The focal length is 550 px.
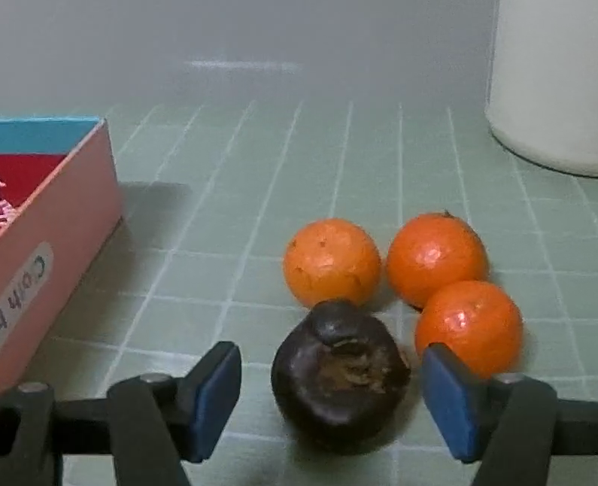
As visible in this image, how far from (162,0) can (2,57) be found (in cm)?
19.6

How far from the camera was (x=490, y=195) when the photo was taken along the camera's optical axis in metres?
0.30

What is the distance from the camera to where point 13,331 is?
0.20 metres

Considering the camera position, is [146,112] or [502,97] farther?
[146,112]

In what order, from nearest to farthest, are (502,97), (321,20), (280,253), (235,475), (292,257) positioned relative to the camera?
(235,475), (292,257), (280,253), (502,97), (321,20)

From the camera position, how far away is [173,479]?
6.6cm

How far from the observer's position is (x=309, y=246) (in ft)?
0.72

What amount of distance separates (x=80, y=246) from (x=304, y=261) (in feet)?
0.36

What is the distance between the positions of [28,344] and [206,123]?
0.23 metres

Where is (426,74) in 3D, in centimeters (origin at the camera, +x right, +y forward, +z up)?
(10.4, 43.5, 13.7)

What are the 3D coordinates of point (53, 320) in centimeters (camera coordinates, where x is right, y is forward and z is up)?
(-10.8, 22.8, -3.5)

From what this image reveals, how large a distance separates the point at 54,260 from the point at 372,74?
0.31 meters

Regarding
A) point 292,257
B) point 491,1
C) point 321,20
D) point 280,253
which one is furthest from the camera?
point 321,20

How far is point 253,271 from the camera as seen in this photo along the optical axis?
0.26 meters

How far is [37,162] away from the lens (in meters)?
0.29

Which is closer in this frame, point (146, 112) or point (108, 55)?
point (146, 112)

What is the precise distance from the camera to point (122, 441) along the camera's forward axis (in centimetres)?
7.6

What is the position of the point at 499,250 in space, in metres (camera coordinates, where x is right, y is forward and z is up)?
(0.098, 0.264, -0.004)

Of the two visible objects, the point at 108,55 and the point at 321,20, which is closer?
the point at 321,20

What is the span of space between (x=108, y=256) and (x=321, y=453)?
0.502 feet

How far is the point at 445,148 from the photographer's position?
0.36 m

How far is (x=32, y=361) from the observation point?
0.21 m

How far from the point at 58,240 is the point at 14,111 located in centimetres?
37.9
